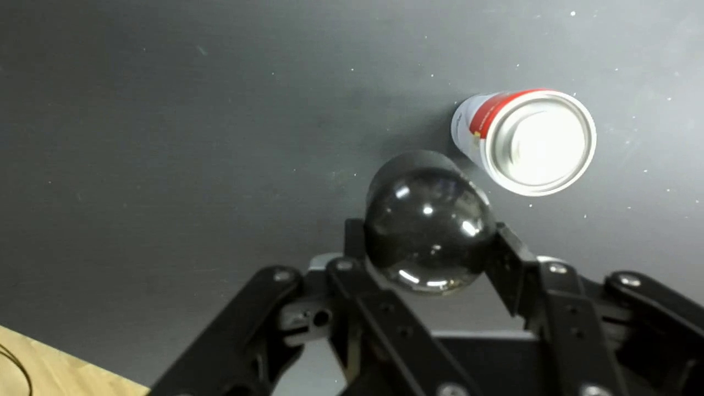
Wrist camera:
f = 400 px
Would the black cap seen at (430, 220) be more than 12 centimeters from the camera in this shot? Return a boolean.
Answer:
True
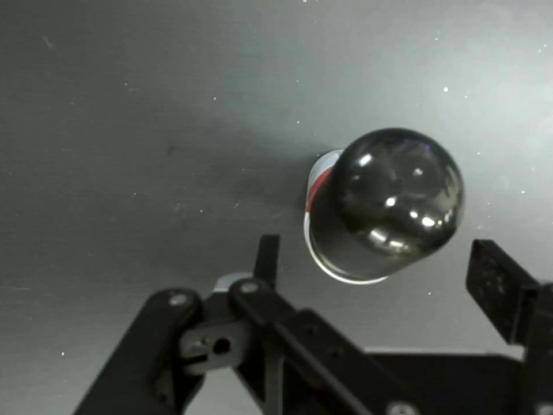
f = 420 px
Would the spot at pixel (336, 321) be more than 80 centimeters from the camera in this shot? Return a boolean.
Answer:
False
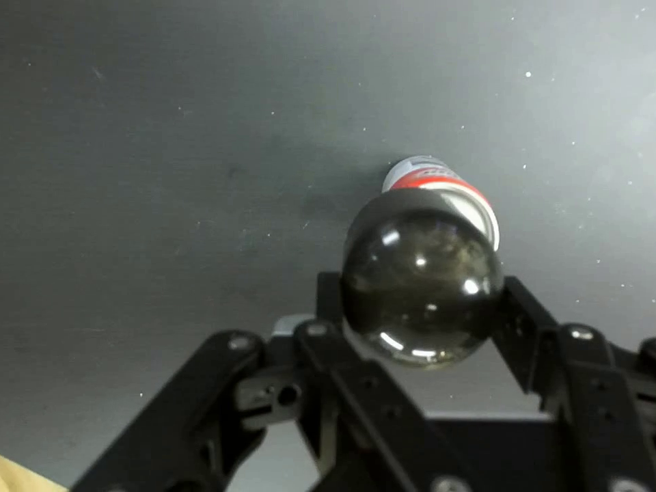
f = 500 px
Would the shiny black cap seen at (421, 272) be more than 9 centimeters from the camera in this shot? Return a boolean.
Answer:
True
